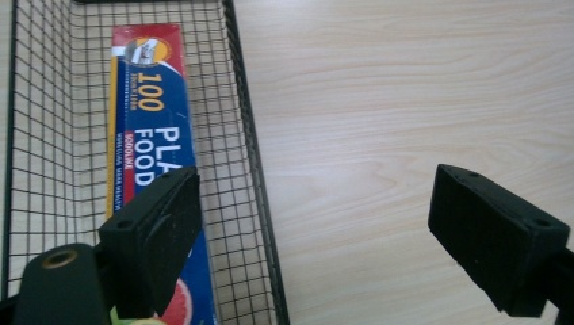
the spot at pixel <404, 54>/the food-wrap box at <153, 155> farther from lens: the spot at pixel <404, 54>
the spot at pixel <194, 229>/the spot at pixel <91, 102> farther from lens: the spot at pixel <91, 102>
the spot at pixel <293, 84>/the spot at pixel <443, 39> farther from lens: the spot at pixel <443, 39>
